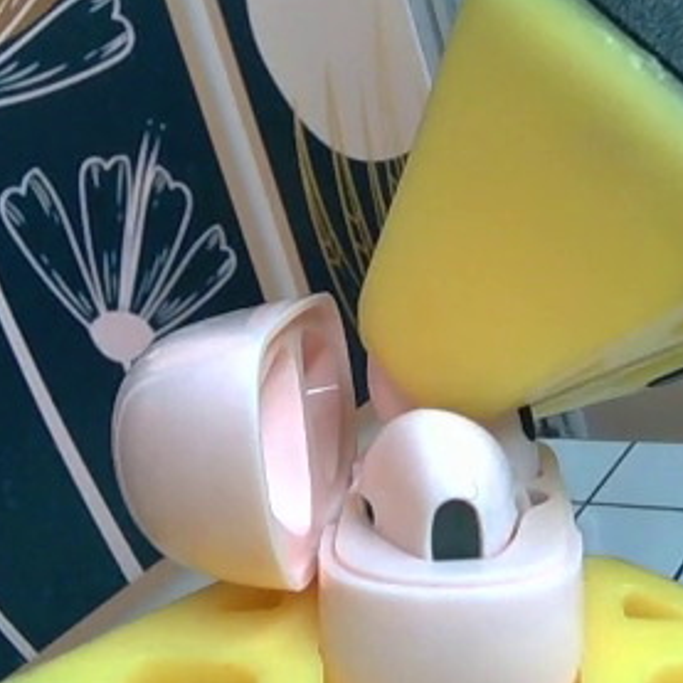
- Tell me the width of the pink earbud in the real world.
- For the pink earbud, the width is 1.2 cm.
